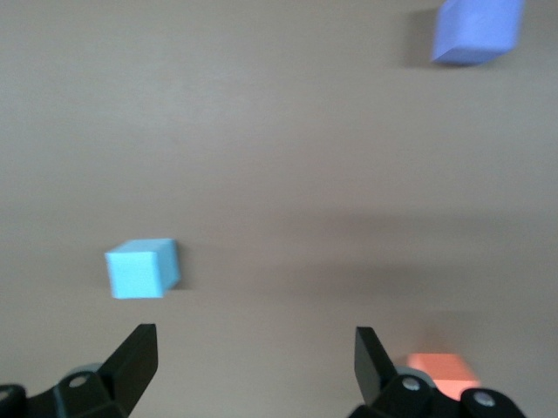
Q: With the camera held level facing north, which way from centre lies the orange block at 443,373, west or east?
1: east 2: west
A: 1
Q: From which side should air be blown at the orange block at 443,373 to move it toward the photo's middle, left or right?
1: left 2: right
A: 2
Q: Suppose the photo is turned upside down. Does the orange block at 443,373 end up nearer the bottom than the blue block at 143,268?
1: yes 2: no
A: 2
Q: Cropping away the upper part of the picture bit by bit, which of the blue block at 143,268 or the orange block at 443,373 is the last to remain?
1: the orange block 2: the blue block
A: 1
